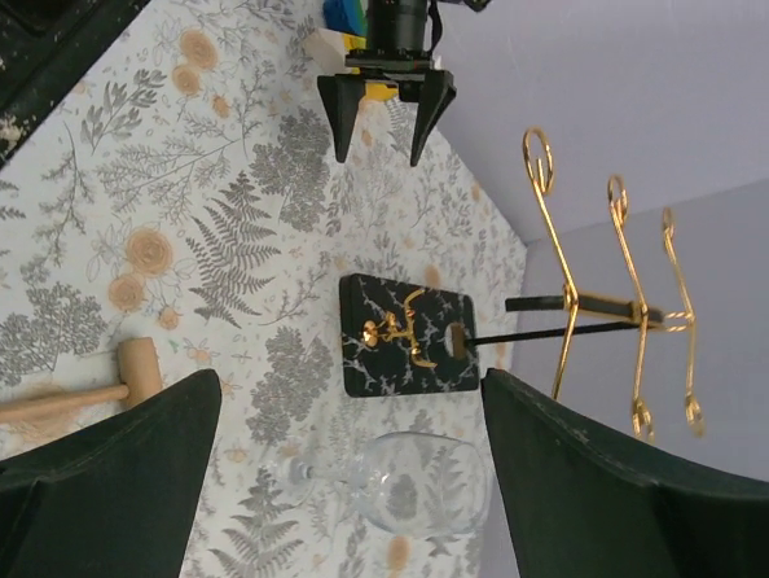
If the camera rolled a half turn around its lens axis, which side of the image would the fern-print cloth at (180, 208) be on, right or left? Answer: Right
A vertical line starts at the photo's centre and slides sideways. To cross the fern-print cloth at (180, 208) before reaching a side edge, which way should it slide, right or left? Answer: Left
